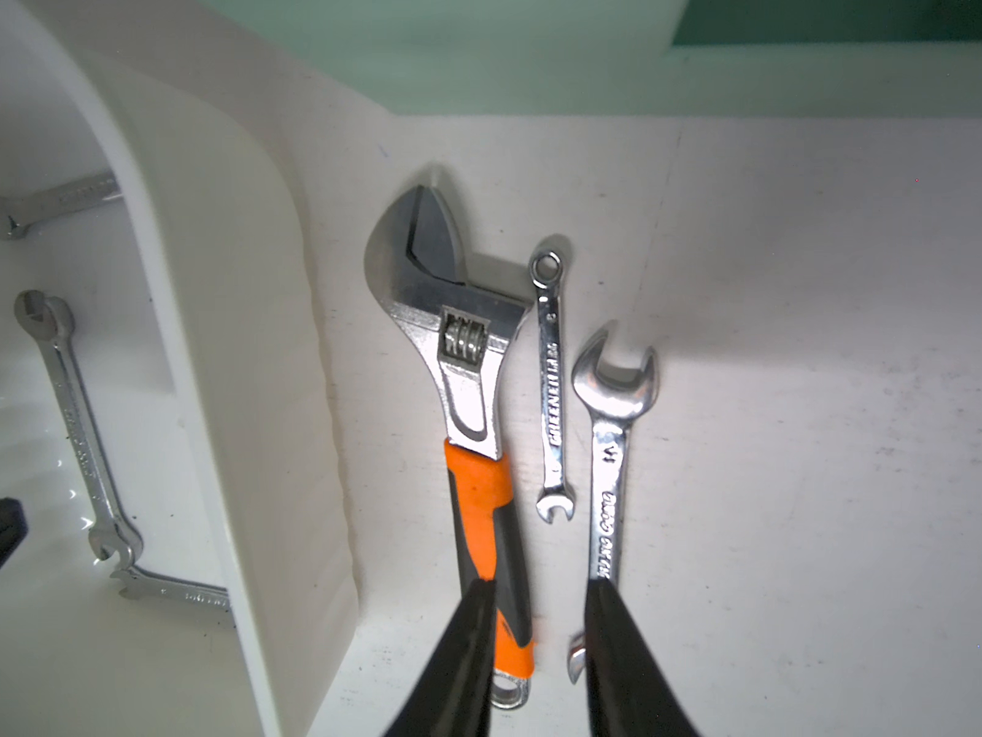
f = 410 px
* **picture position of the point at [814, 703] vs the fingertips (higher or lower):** lower
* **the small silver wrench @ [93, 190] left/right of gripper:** left
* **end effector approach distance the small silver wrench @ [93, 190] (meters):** 0.097
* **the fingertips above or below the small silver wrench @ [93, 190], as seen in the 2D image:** below
